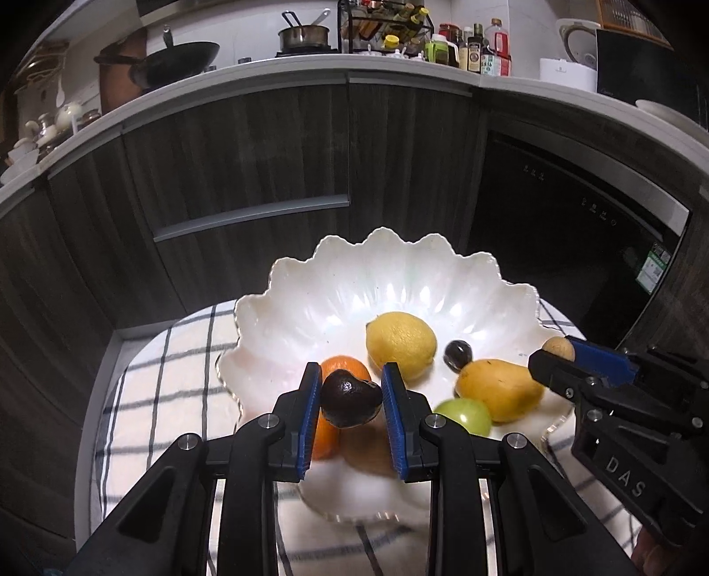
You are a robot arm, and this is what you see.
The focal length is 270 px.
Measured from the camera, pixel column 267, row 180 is 25.0in away.
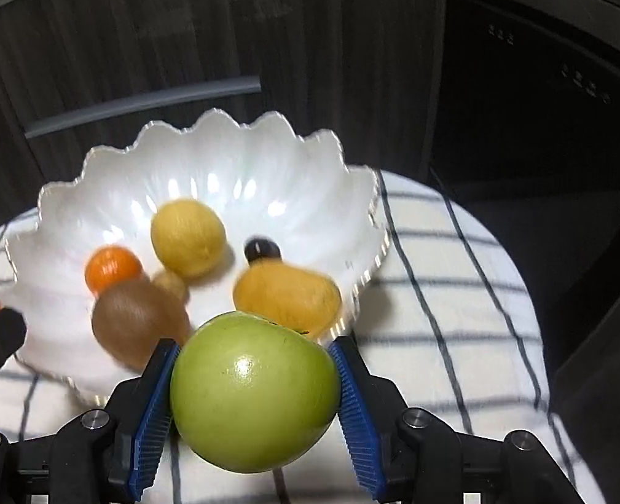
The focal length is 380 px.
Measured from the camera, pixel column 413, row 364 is 9.5in away.
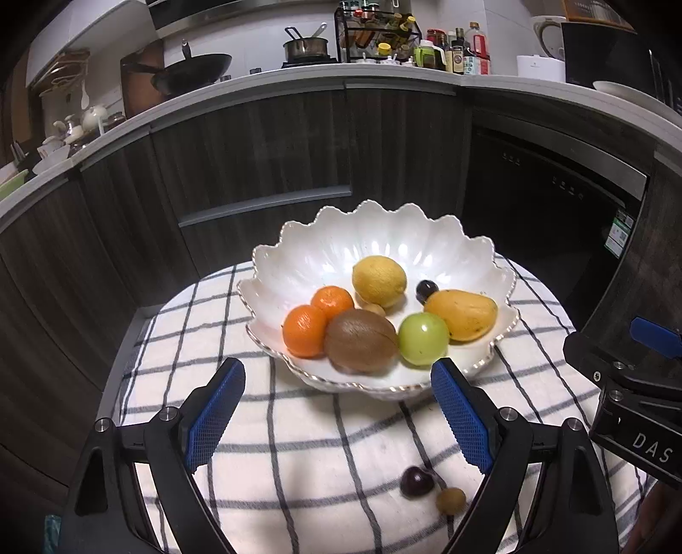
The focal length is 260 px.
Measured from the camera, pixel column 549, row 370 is 8.3in away.
